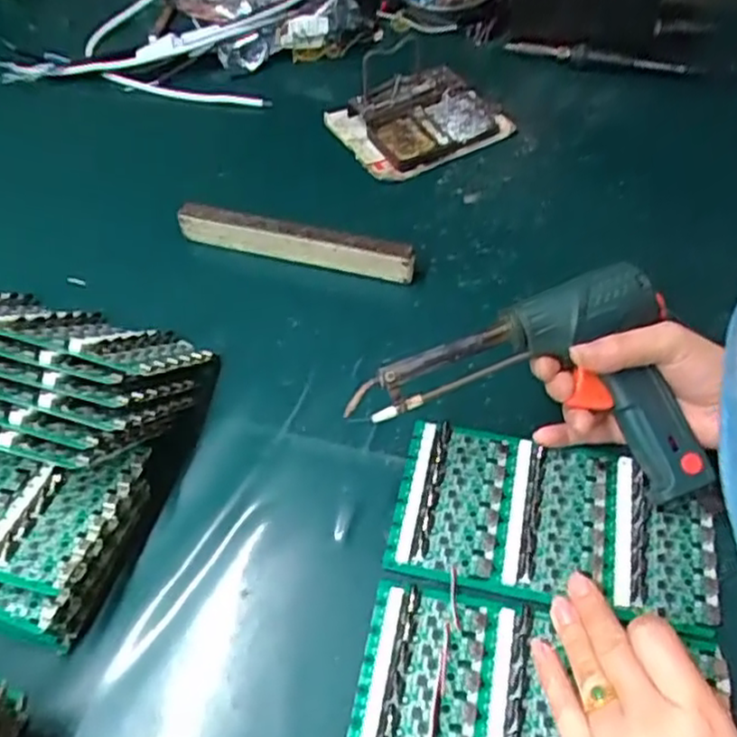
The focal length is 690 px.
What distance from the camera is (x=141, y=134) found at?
2.693ft

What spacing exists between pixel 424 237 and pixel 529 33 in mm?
249

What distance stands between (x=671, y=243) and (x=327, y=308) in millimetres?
285

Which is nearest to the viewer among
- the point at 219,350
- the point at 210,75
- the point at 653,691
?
the point at 653,691

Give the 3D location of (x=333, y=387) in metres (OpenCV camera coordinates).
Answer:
(-0.025, 0.014, 0.493)

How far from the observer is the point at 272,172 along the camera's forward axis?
0.84 metres

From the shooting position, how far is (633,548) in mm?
404

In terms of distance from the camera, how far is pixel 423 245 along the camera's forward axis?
0.56 meters

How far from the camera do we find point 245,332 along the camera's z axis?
0.52 metres

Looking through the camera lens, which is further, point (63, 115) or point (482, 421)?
point (63, 115)

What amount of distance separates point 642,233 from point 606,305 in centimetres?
20.3

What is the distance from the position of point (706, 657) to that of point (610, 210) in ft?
1.18

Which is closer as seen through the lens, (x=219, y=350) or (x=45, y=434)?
(x=45, y=434)

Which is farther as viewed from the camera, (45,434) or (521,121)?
(521,121)

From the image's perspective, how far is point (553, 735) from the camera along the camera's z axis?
0.35 m

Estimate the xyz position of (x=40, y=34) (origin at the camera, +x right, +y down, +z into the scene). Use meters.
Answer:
(-0.357, -0.363, 0.754)

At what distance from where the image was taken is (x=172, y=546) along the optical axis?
437 mm

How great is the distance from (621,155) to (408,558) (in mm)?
401

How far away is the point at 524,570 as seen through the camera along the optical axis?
0.40 m

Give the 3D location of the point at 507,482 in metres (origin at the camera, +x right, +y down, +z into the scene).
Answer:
(0.087, 0.072, 0.436)

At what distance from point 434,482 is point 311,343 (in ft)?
0.48

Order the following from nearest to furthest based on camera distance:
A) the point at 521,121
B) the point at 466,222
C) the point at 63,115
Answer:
1. the point at 466,222
2. the point at 521,121
3. the point at 63,115

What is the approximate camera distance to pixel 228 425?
472mm
